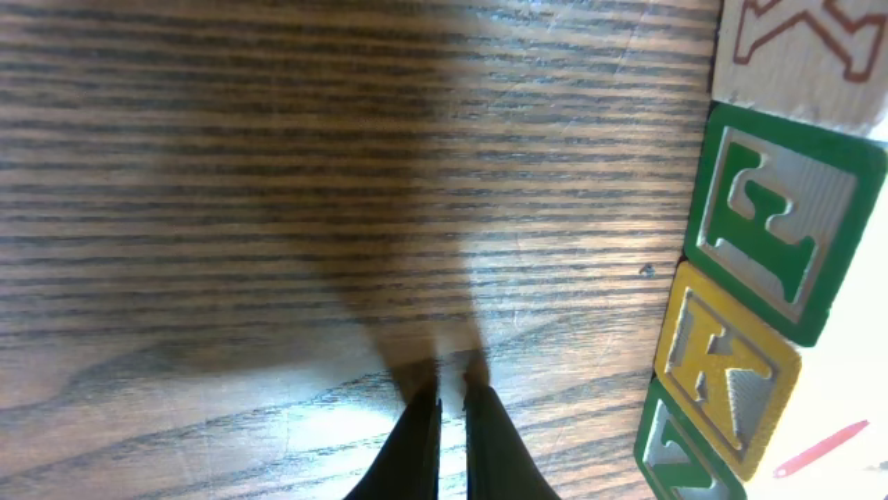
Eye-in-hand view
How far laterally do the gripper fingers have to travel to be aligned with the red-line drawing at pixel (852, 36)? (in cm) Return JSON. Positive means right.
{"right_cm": 4.6}
